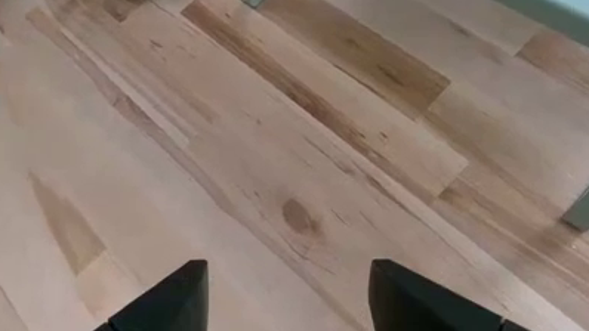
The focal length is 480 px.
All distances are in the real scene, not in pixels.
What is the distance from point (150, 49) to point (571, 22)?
331mm

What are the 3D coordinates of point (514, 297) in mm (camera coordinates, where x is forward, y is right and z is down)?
(298, 132, 81)

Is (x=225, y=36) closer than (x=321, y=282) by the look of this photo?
No

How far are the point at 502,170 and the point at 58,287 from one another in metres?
0.328

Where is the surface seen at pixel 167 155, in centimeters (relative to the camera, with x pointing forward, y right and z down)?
(37.6, -10.1, -0.8)

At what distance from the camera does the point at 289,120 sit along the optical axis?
1.227 feet

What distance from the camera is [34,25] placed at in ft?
1.515

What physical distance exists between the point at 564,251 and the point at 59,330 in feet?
1.123

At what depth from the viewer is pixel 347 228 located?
331mm

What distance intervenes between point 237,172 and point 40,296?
17.7 cm

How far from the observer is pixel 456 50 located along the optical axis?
1.244 feet

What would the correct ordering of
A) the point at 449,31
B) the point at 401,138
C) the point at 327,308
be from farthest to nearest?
the point at 449,31
the point at 401,138
the point at 327,308

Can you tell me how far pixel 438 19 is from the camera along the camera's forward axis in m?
0.394

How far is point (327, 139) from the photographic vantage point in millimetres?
363

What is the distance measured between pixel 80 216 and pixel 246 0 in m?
0.235

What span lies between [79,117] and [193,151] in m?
0.117

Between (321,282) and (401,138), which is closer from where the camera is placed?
(321,282)

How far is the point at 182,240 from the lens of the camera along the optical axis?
0.344m

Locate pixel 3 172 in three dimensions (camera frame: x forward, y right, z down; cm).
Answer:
(39.3, -25.3, 0.5)

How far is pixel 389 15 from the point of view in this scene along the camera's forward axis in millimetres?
403

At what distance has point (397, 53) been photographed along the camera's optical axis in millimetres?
386

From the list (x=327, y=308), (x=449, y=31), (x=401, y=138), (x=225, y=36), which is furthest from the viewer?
(x=225, y=36)
